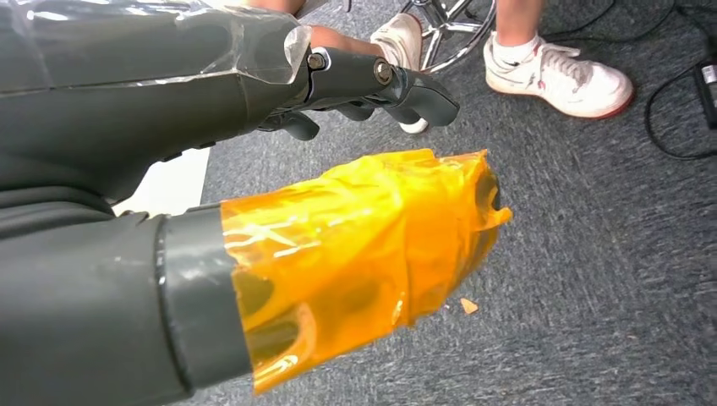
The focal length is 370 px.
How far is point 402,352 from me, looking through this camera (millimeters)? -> Point 402,352 sits about 728 mm away.
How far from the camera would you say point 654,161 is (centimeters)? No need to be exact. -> It's roughly 59 cm from the lens.
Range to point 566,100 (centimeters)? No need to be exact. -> 67 cm, roughly.
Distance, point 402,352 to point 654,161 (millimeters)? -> They're about 556 mm apart.
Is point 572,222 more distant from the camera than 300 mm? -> Yes.
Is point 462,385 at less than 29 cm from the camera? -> No.
